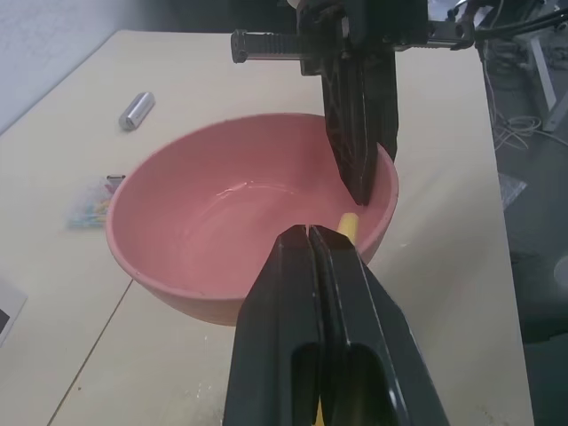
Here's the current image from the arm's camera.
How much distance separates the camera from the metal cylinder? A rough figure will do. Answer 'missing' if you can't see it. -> 54 cm
